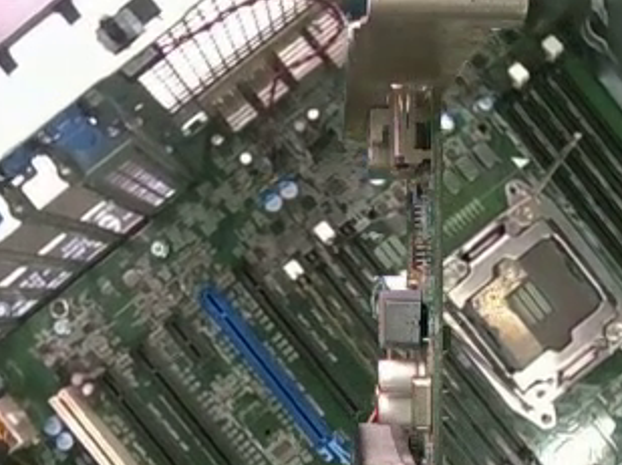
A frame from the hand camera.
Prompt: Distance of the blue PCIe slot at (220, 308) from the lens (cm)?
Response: 36.8 cm

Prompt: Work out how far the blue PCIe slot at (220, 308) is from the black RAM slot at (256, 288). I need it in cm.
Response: 1.9 cm

